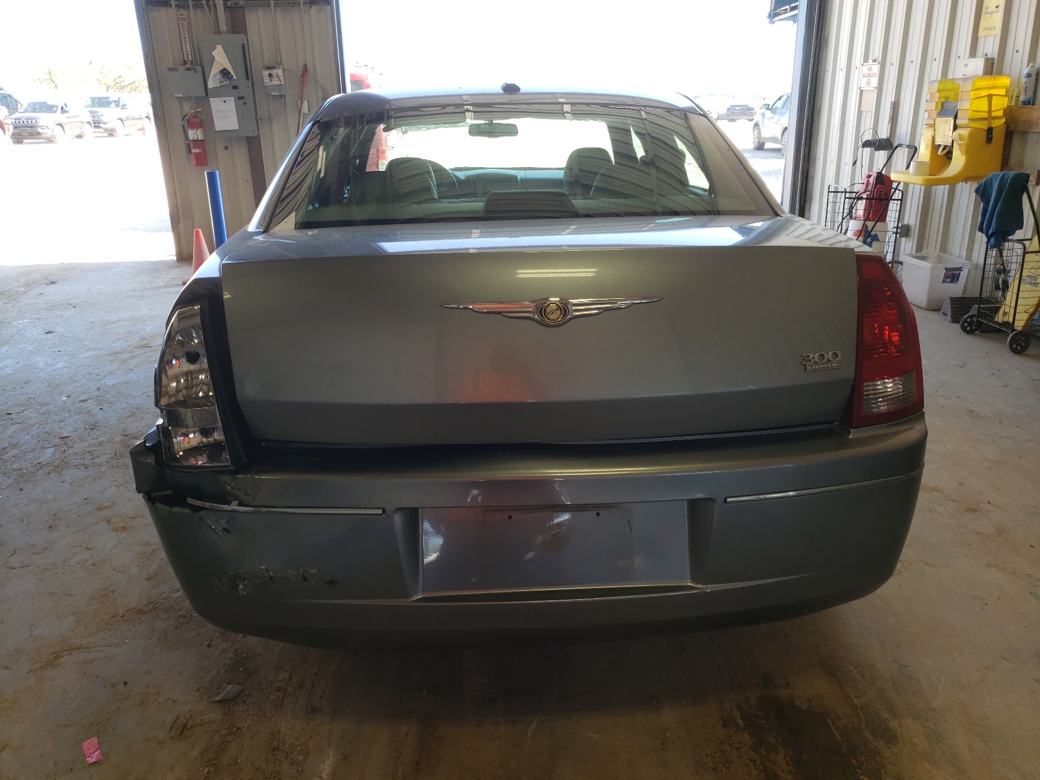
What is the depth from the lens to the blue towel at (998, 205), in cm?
435.3
